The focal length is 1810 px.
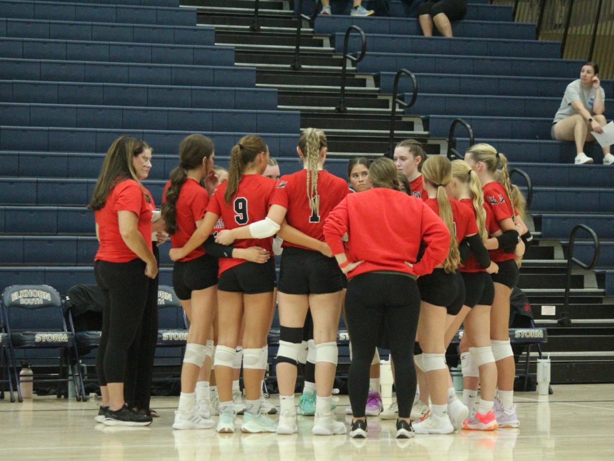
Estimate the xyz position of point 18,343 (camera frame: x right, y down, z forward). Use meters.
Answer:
(-2.08, 0.82, 13.05)

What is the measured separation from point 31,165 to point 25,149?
1.55ft

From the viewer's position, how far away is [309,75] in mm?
20969

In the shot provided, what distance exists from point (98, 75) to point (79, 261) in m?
3.81

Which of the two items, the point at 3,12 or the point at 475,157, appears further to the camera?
the point at 3,12

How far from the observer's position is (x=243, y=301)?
380 inches

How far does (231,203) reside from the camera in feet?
31.4

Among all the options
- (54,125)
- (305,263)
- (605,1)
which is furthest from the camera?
(605,1)

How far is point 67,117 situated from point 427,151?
3902mm

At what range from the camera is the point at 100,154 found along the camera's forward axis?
1704 cm

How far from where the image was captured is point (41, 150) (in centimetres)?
1734

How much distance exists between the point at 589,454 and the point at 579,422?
2.33m

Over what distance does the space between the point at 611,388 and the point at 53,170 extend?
18.3 ft

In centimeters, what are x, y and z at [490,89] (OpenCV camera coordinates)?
(213, -164, 2105)

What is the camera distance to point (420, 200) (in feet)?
30.4

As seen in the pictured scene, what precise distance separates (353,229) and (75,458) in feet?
6.14

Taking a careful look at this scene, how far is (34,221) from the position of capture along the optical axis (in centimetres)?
1589

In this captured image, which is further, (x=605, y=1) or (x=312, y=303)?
(x=605, y=1)

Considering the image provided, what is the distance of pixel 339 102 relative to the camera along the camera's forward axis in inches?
790

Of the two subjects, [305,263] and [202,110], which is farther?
[202,110]

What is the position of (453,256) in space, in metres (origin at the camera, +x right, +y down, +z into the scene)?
(0.77, 0.13, 9.49)

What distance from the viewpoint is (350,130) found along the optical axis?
19.6m

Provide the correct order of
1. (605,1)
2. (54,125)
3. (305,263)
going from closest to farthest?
(305,263) → (54,125) → (605,1)
